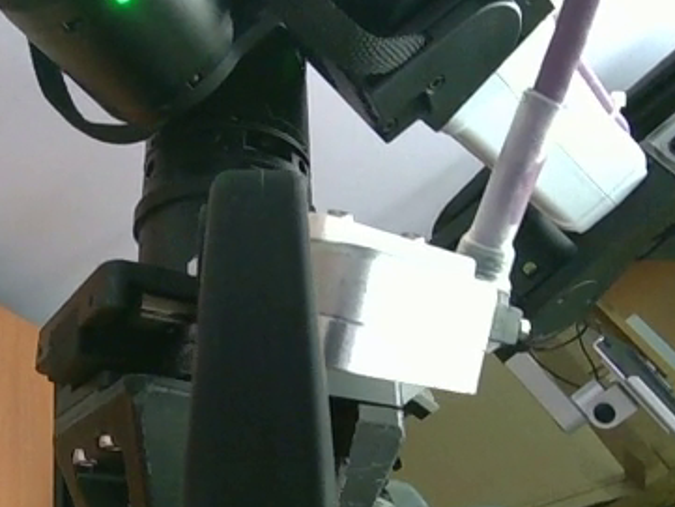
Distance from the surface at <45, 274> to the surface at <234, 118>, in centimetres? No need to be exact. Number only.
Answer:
56
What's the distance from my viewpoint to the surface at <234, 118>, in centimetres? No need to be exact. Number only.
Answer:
23
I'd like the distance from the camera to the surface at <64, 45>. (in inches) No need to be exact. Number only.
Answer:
7
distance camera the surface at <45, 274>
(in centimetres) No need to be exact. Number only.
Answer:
72
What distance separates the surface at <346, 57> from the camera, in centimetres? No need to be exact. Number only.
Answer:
23
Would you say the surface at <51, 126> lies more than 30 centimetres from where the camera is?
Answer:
yep
